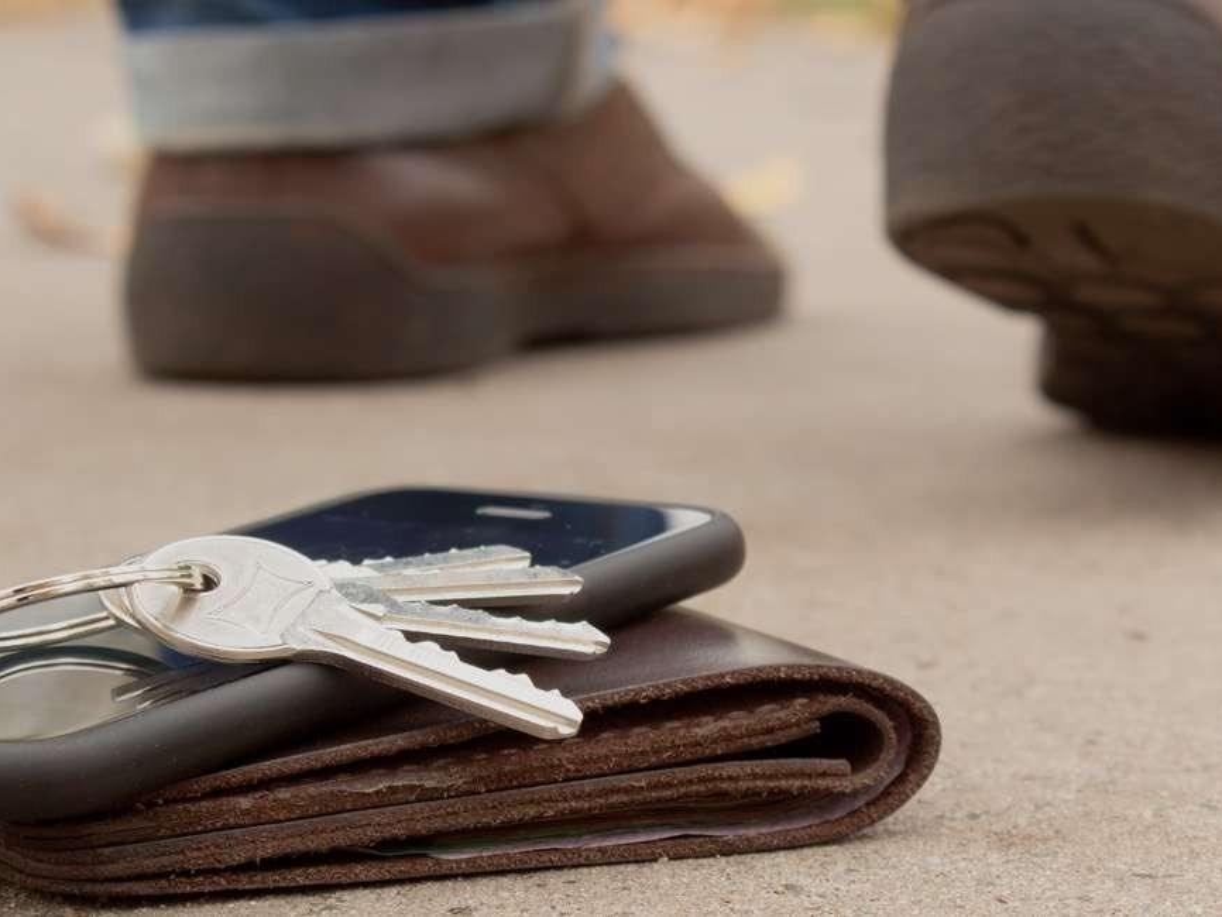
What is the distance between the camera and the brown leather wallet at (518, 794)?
Relative to the camera, the brown leather wallet at (518, 794) sits at a depth of 13.3 in.
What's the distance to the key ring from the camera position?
The z-distance from the camera to the key ring is 13.0 in.
